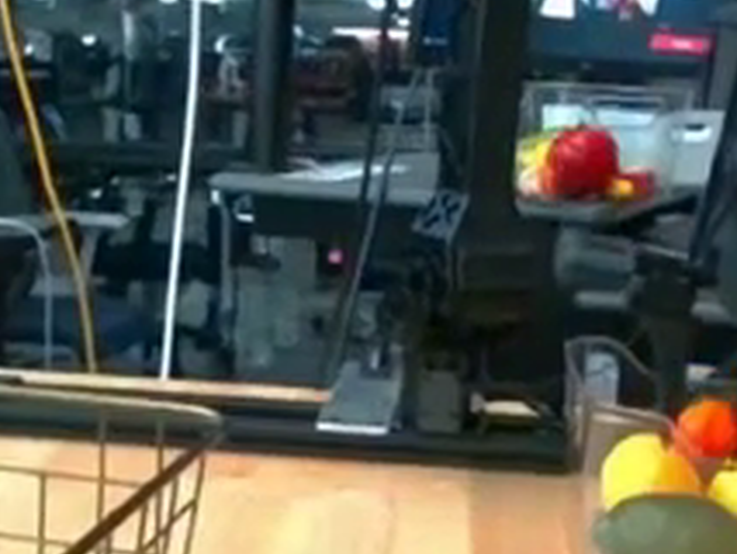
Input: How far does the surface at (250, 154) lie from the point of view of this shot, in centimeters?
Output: 137.1 centimeters
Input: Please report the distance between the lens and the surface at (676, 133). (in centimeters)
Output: 125.0 centimeters
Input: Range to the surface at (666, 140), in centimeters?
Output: 124.1 centimeters
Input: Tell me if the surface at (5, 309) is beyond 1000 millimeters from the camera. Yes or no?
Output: yes
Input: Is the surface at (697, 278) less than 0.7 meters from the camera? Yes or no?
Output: yes
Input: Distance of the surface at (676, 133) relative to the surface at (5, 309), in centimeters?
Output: 170.6 centimeters
